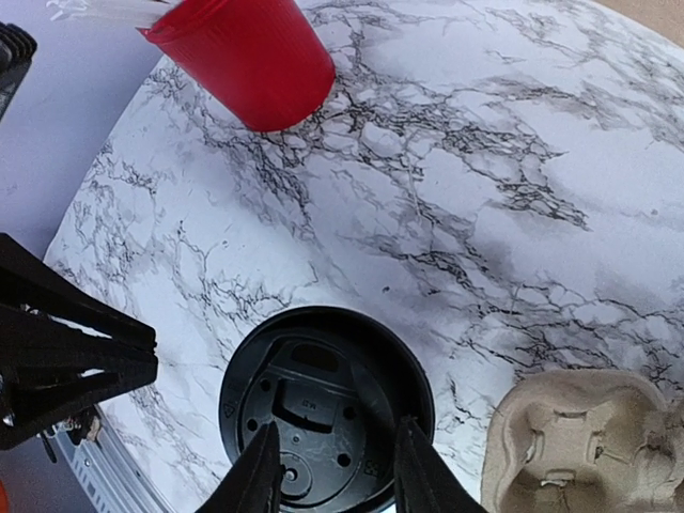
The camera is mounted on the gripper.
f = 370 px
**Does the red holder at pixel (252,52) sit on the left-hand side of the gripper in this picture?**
Yes.

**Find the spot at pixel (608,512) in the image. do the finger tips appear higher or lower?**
Higher.

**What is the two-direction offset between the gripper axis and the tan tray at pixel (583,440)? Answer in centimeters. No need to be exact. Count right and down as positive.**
15, 9

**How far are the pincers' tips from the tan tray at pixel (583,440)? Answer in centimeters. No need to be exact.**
18

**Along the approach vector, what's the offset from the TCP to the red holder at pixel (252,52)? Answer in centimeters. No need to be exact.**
21

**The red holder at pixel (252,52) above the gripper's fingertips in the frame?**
Yes.

